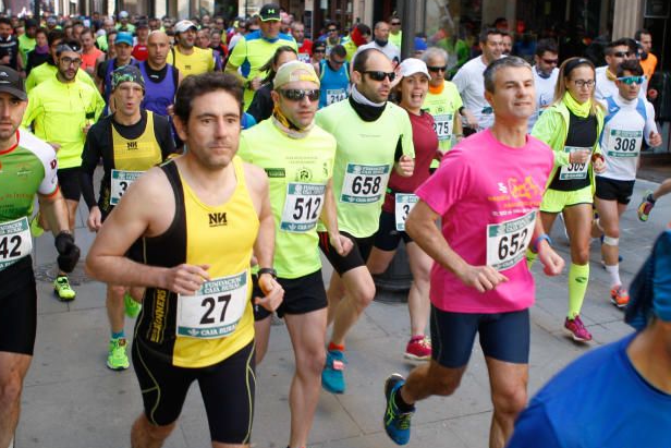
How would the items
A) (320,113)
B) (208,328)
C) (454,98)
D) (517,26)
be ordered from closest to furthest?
(208,328) → (320,113) → (454,98) → (517,26)

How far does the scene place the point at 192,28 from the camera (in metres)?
12.9

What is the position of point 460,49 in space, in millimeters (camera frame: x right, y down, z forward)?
(2813, -3931, 22294)

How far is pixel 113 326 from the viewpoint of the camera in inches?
251

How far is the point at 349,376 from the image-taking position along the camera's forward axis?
6.23 metres

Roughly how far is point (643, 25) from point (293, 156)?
1167cm

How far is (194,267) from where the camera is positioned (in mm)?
3499

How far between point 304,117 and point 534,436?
3.12 meters

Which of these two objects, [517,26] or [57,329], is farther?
[517,26]

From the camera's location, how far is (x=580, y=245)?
276 inches

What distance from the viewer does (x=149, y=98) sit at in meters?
9.79

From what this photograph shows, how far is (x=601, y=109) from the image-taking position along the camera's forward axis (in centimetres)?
759

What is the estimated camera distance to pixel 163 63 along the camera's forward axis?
394 inches

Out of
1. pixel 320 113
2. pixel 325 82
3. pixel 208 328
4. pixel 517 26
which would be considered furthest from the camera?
pixel 517 26

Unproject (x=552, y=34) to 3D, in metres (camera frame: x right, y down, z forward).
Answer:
(4.04, -3.52, 18.30)

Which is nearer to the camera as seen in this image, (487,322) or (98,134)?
(487,322)

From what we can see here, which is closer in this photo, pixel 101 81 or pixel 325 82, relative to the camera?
pixel 325 82

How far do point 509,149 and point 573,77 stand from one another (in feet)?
9.58

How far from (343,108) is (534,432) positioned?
3.94 metres

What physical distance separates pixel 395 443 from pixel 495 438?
901mm

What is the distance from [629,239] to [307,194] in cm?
577

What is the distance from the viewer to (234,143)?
3.72 m

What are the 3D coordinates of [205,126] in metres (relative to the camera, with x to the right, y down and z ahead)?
(-0.48, -0.36, 3.67)
